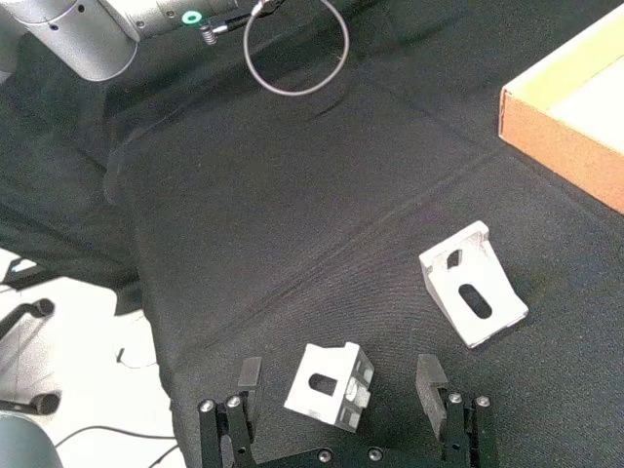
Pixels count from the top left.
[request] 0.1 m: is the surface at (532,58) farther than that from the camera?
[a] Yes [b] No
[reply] a
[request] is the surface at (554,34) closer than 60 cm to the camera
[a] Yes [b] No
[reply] a
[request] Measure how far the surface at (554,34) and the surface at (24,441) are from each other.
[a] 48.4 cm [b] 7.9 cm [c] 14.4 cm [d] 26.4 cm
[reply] a
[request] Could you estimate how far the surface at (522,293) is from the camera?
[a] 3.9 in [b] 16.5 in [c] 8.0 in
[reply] c
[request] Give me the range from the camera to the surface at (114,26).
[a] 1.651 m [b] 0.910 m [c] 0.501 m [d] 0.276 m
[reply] d
